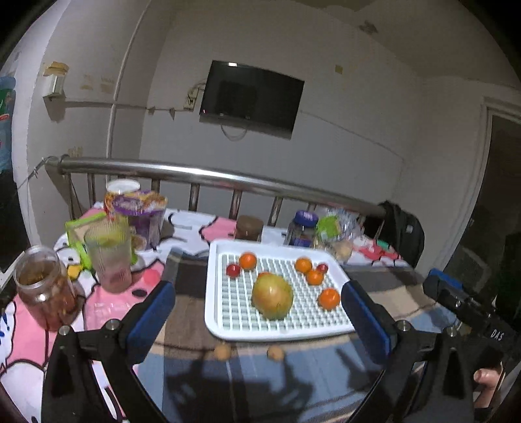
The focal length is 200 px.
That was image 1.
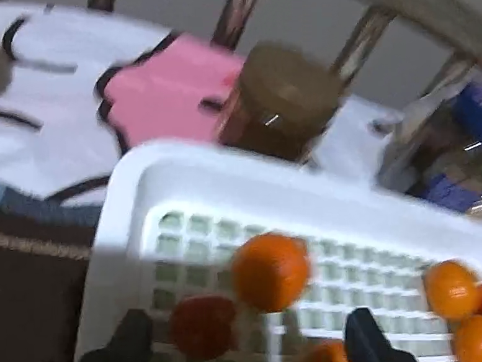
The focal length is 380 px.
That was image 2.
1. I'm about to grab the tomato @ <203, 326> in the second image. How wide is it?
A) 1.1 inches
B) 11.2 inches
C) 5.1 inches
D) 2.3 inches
A) 1.1 inches
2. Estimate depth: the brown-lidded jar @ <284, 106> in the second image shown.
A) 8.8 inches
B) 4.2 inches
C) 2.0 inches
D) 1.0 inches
A) 8.8 inches
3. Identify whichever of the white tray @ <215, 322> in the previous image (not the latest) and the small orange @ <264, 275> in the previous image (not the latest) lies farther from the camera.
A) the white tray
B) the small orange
B) the small orange
